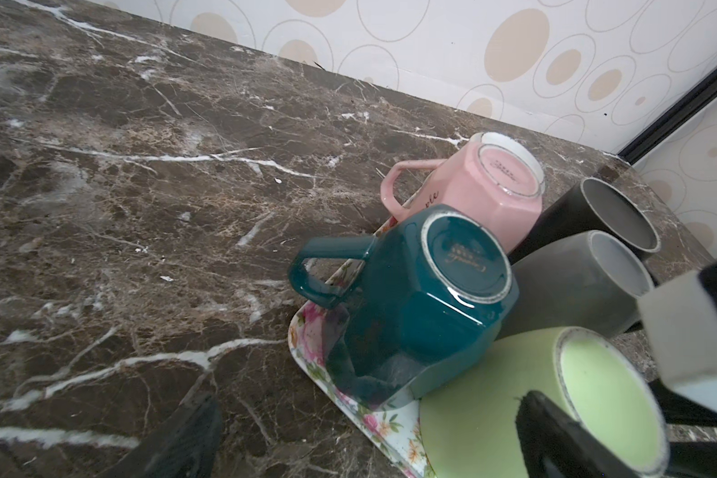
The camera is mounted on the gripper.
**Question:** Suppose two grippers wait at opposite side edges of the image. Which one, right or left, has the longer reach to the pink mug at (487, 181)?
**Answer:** left

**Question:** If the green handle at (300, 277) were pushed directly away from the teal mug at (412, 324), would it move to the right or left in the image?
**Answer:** left

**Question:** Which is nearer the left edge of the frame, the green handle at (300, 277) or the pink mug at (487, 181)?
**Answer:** the green handle

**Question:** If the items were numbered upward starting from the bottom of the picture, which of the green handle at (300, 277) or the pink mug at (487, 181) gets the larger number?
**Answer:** the pink mug

